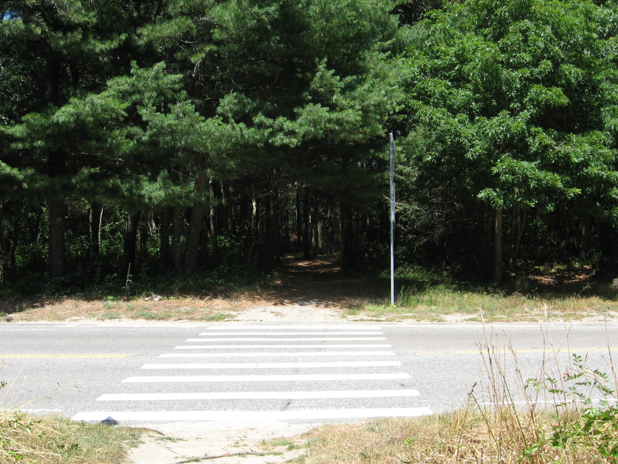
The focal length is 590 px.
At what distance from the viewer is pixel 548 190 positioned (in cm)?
1579

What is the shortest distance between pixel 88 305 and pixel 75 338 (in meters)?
4.55

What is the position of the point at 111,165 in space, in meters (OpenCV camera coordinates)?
(-6.06, -2.05, 17.78)

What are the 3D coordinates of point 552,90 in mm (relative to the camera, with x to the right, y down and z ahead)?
(5944, -3451, 14750)

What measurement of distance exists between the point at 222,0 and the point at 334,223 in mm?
31002

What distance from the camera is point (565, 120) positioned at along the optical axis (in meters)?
17.2

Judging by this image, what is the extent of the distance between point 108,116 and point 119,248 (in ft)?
47.4

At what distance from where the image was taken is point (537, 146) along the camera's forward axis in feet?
49.0

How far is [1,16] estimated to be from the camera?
16.5m

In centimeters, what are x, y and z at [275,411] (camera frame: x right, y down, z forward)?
(-39, 208, 674)

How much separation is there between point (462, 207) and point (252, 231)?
497 inches

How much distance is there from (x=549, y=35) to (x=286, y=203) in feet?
103

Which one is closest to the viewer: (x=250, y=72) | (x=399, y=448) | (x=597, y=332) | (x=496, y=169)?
(x=399, y=448)

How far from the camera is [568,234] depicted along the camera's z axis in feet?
86.0

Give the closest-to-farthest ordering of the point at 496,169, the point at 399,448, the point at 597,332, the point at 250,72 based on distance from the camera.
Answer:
the point at 399,448, the point at 597,332, the point at 496,169, the point at 250,72

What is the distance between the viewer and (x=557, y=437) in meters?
3.61

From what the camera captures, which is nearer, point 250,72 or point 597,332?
point 597,332

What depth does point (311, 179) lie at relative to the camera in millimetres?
17573

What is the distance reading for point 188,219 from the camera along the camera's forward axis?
24.7 meters

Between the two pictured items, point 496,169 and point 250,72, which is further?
point 250,72

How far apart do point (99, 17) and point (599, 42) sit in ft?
44.6

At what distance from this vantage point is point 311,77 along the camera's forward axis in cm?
1675

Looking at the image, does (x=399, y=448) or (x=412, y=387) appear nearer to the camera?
(x=399, y=448)
